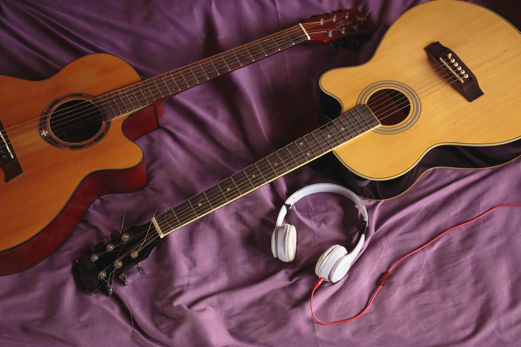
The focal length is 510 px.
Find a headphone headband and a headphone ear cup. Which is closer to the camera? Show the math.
Headphone headband: pixel (320, 190), depth: about 107.9 cm
Headphone ear cup: pixel (333, 263), depth: about 93.4 cm
Depths: 93.4 < 107.9
Answer: headphone ear cup
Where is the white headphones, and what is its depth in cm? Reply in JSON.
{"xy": [333, 254], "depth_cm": 93.9}
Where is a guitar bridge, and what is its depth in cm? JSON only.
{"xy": [456, 70], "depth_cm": 103.6}
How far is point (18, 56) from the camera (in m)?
1.077
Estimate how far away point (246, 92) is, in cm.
113.5
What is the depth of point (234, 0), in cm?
116.0
